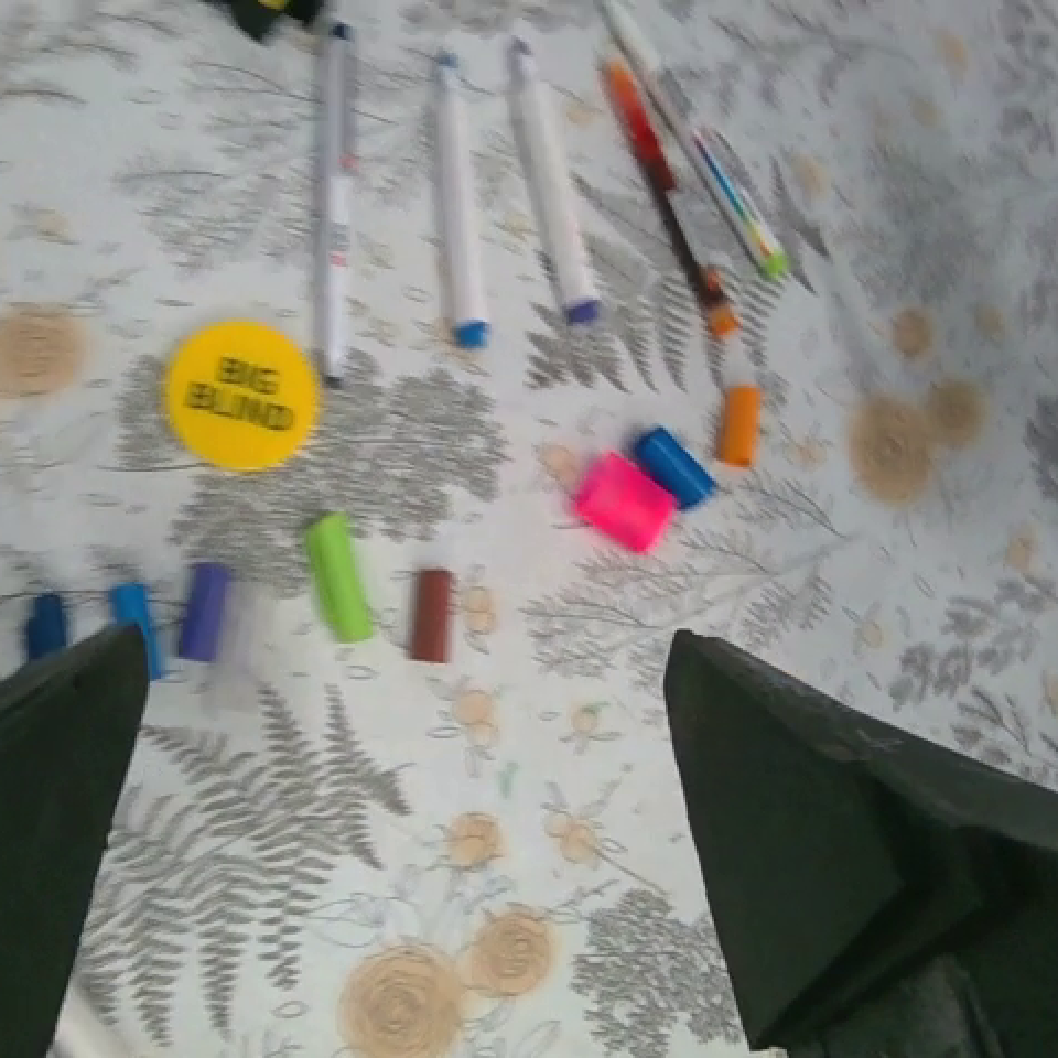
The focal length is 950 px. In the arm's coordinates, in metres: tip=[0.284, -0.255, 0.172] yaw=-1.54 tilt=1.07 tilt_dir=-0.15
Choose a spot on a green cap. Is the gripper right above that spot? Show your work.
Green cap: at (327, 538)
Going straight down, the gripper lands at: (245, 678)
Offset right in the picture ≈ 0.023 m
Offset up in the picture ≈ 0.045 m
Picture right, in the arm's axes = (cos(yaw), sin(yaw)) = (cos(-1.54), sin(-1.54)) = (0.031, -1.000)
Picture up, in the arm's axes = (-sin(yaw), cos(yaw)) = (1.000, 0.031)
Move = offset right * picture right + offset up * picture up = 0.023 * (0.031, -1.000) + 0.045 * (1.000, 0.031) = (0.046, -0.022) m
New position = tip + move = (0.284, -0.255) + (0.046, -0.022) = (0.330, -0.277) m
Distance to move = sqrt(0.046^2 + (-0.022)^2) = 0.051 m
Lined up (within 0.02 m)? 0.051 >= 0.02, so no
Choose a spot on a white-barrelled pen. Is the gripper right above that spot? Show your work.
White-barrelled pen: at (340, 49)
Going straight down, the gripper lands at: (245, 678)
Offset right in the picture ≈ 0.024 m
Offset up in the picture ≈ 0.218 m
Picture right, in the arm's axes = (cos(yaw), sin(yaw)) = (cos(-1.54), sin(-1.54)) = (0.031, -1.000)
Picture up, in the arm's axes = (-sin(yaw), cos(yaw)) = (1.000, 0.031)
Move = offset right * picture right + offset up * picture up = 0.024 * (0.031, -1.000) + 0.218 * (1.000, 0.031) = (0.219, -0.017) m
New position = tip + move = (0.284, -0.255) + (0.219, -0.017) = (0.503, -0.272) m
Distance to move = sqrt(0.219^2 + (-0.017)^2) = 0.220 m
Lined up (within 0.02 m)? 0.220 >= 0.02, so no
